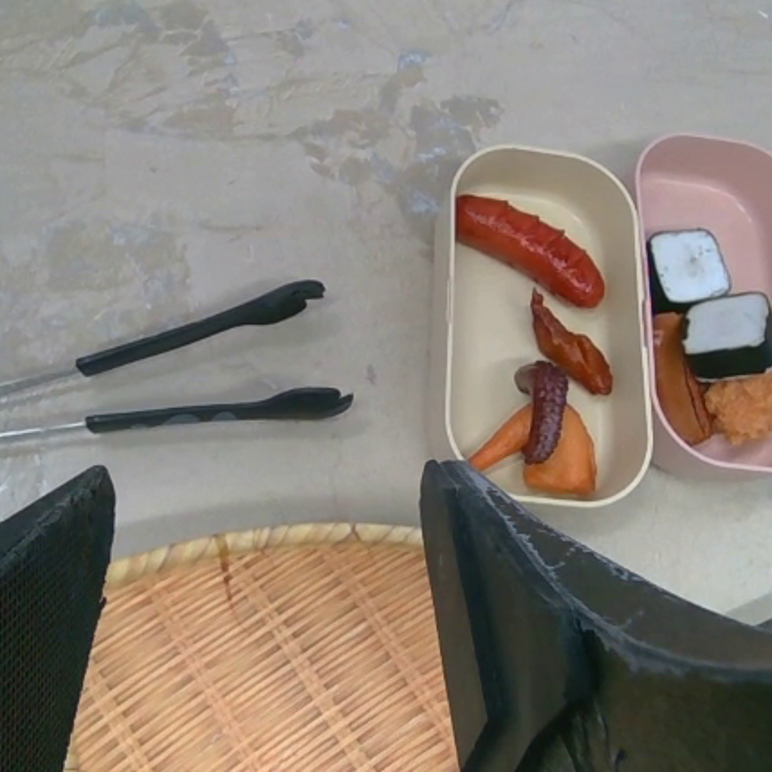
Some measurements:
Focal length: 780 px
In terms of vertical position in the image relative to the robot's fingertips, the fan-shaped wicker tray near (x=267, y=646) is further down.
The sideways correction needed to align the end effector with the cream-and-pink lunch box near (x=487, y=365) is 3.8 in right.
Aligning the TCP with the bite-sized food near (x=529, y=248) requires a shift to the right.
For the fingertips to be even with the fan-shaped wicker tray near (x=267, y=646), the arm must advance 1.9 in.
